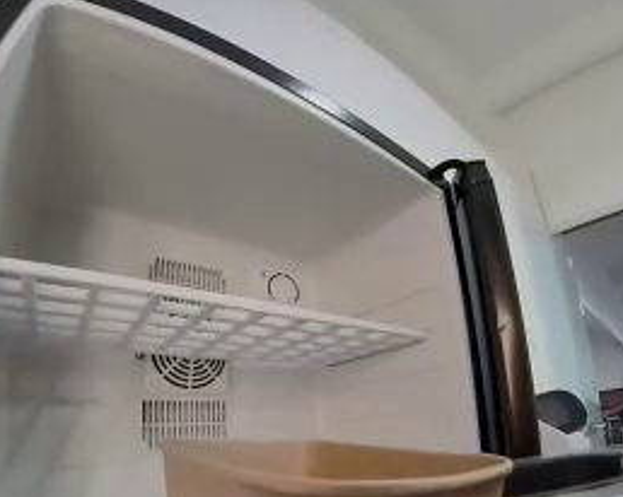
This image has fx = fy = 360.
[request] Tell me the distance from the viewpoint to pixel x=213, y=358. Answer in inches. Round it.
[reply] 14 inches
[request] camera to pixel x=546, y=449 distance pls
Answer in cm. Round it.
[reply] 26 centimeters
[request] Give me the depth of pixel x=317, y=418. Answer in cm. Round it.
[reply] 42 centimeters
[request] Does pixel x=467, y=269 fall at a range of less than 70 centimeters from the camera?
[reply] yes
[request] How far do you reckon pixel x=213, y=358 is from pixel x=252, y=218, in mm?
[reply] 157 millimeters
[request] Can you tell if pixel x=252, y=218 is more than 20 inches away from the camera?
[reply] no
